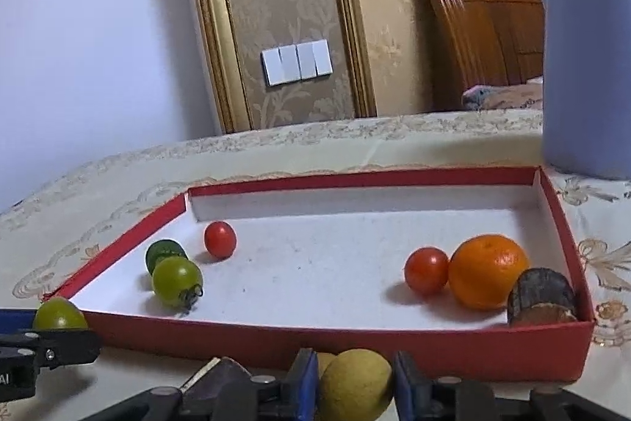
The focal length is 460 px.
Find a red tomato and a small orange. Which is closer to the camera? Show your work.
Red tomato: pixel (426, 267), depth ≈ 25.0 cm
Small orange: pixel (487, 265), depth ≈ 22.6 cm
Depths: 22.6 < 25.0
Answer: small orange
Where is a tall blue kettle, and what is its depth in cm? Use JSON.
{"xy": [616, 102], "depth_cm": 35.2}
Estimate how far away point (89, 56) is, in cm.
88.5
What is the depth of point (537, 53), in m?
1.323
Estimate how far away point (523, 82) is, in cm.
129.6
